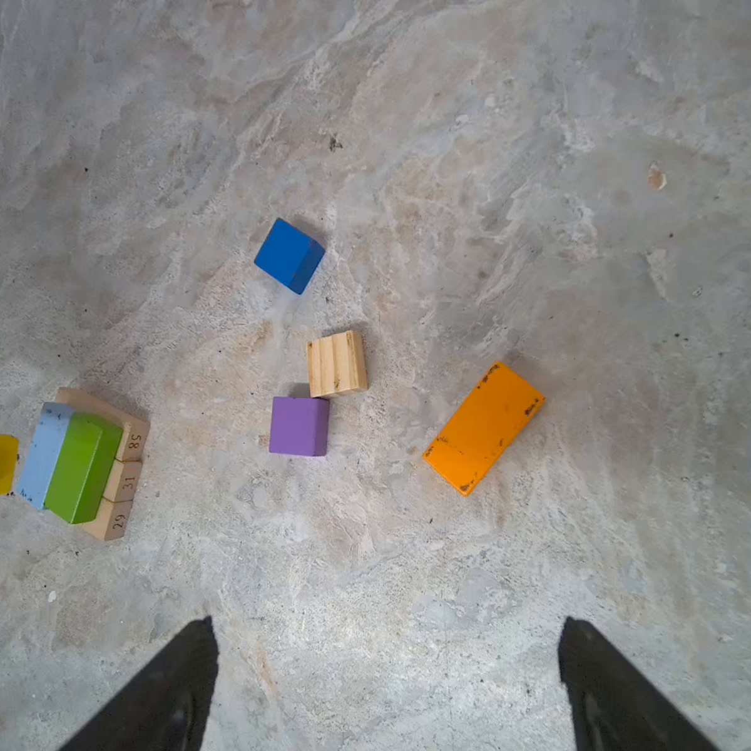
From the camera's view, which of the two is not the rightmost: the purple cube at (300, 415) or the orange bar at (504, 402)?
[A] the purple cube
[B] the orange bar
[A] the purple cube
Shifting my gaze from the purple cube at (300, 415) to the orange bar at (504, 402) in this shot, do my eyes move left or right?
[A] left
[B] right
[B] right
